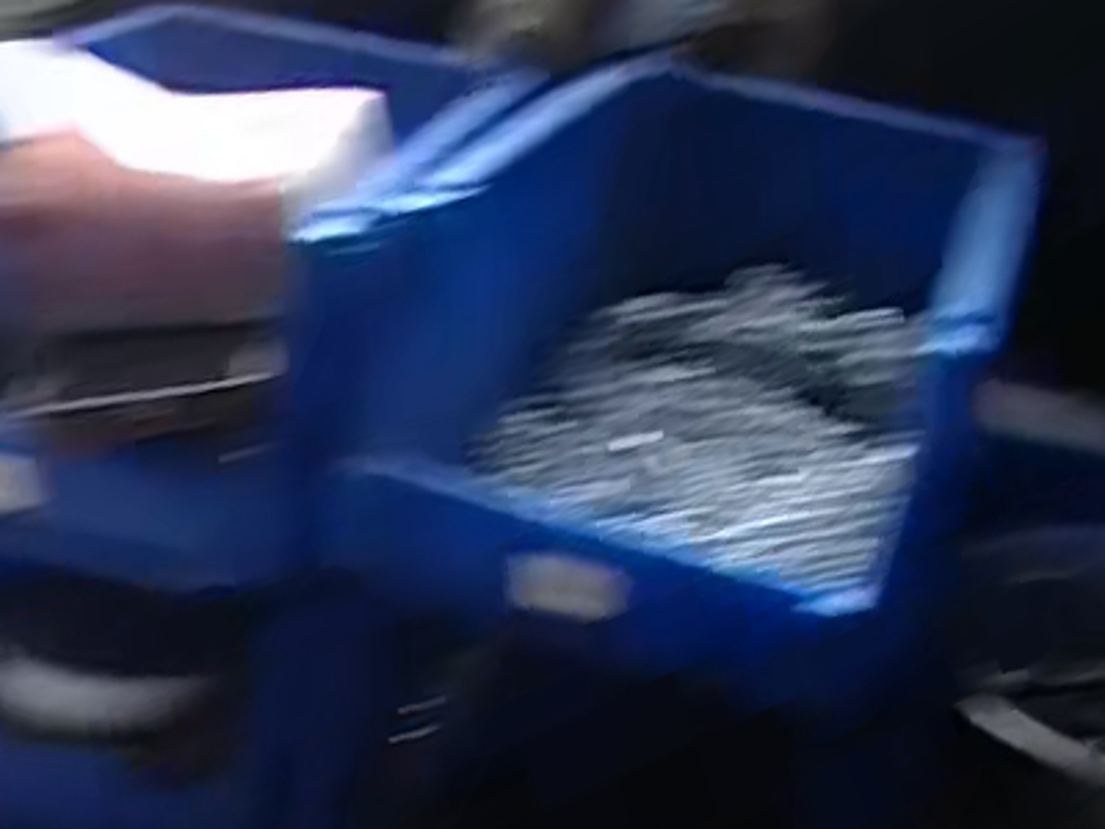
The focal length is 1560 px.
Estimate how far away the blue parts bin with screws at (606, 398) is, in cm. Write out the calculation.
Edges: (357, 300), (972, 445)
True span ≈ 26.2 cm
Span in the image = √((972 - 357)² + (445 - 300)²) = 632 px
Distance from the camera = focal length · true span / span in the image = 1560 · 26.2 / 632 = 64.7 cm
